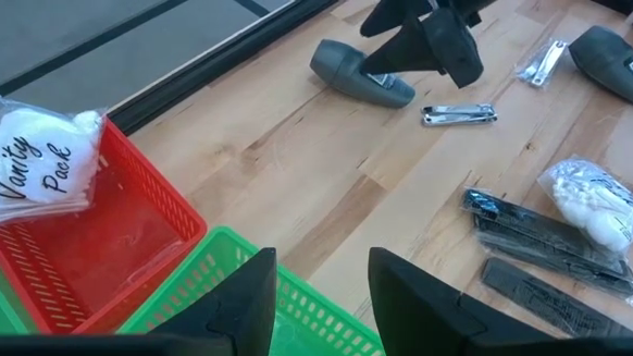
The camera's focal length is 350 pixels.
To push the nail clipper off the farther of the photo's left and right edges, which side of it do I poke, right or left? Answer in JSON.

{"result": "right"}

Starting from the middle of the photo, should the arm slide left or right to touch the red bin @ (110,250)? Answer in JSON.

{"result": "left"}

